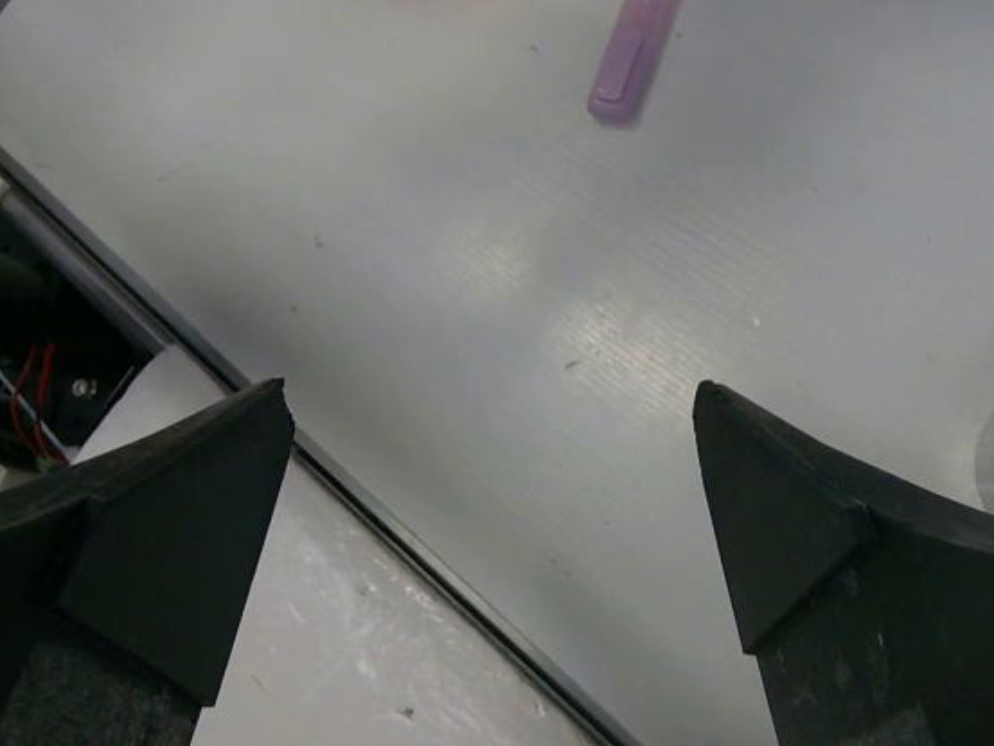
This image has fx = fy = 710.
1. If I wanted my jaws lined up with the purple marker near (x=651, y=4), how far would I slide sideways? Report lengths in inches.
2.9 in right
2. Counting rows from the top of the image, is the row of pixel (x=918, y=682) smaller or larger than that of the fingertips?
larger
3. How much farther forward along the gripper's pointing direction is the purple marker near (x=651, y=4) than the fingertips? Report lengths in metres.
approx. 0.269 m
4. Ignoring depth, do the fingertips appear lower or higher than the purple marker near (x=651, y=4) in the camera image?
lower
